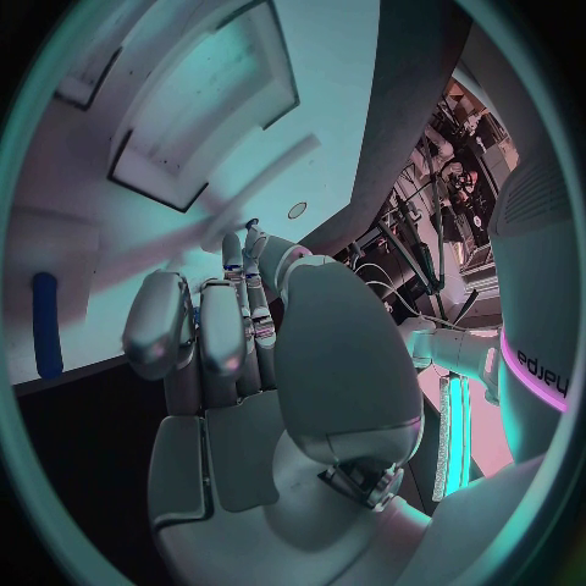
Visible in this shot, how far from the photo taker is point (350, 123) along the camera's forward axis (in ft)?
0.325

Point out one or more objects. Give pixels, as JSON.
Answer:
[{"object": "blue peg", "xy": [48, 322]}, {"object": "board", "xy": [244, 147]}]

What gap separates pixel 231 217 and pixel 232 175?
29 mm

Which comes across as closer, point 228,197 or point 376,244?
point 228,197

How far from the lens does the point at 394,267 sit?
1295 mm

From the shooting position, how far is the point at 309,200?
0.165 m

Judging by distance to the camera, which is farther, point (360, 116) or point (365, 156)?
point (365, 156)

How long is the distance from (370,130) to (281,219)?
11.6 centimetres

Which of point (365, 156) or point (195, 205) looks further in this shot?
point (365, 156)

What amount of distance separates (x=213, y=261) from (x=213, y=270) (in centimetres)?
1.3

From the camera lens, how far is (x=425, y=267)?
0.547m

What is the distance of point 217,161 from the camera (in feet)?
0.202

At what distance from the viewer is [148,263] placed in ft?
0.319

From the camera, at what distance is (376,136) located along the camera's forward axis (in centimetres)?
12.8

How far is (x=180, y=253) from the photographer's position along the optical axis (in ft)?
0.375

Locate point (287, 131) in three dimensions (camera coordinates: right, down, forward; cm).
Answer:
(-0.1, -7.9, 8.3)

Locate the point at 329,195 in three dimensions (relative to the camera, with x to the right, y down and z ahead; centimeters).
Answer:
(5.0, -9.5, 18.6)

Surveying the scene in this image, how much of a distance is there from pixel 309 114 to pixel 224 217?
0.272ft
